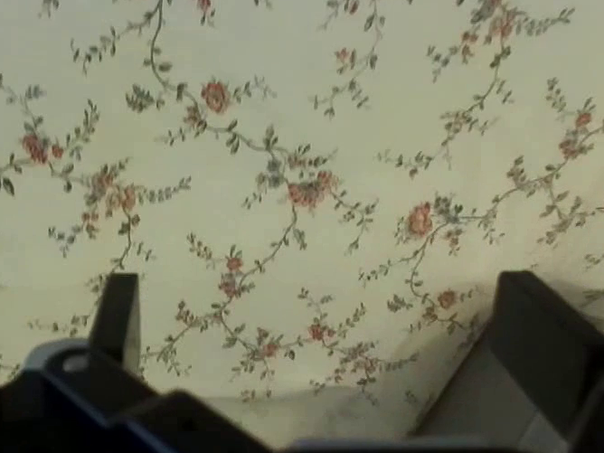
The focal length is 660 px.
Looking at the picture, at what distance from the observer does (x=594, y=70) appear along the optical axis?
23.62 inches

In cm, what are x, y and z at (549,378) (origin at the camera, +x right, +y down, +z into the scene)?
(4.9, 3.1, 14.5)

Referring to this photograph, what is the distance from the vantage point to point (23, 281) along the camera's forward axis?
1.680 feet

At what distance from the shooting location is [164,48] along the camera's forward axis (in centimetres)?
46.0

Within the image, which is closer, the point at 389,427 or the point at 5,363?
the point at 5,363

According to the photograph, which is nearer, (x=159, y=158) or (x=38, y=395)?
(x=38, y=395)

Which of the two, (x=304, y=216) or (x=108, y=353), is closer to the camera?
(x=108, y=353)

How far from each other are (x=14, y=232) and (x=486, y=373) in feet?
1.698

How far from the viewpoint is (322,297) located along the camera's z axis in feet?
2.113

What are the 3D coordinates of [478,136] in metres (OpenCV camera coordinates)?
(0.148, -0.077, 0.598)

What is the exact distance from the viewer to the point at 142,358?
0.611 metres

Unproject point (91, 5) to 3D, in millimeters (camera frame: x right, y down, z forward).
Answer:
(-140, -147, 424)

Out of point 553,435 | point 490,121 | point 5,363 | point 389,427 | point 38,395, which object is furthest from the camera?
point 389,427

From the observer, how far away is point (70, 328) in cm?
55.8

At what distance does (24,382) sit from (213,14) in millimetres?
392

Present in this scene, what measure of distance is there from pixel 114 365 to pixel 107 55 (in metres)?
0.379

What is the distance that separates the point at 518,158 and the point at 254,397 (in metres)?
0.343

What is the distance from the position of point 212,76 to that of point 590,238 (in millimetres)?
437

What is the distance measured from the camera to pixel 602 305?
78.7cm

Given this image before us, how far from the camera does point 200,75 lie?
0.480 meters

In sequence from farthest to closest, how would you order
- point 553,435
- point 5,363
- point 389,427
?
point 389,427, point 553,435, point 5,363

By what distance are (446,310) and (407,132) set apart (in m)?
0.220

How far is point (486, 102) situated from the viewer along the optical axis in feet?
1.904
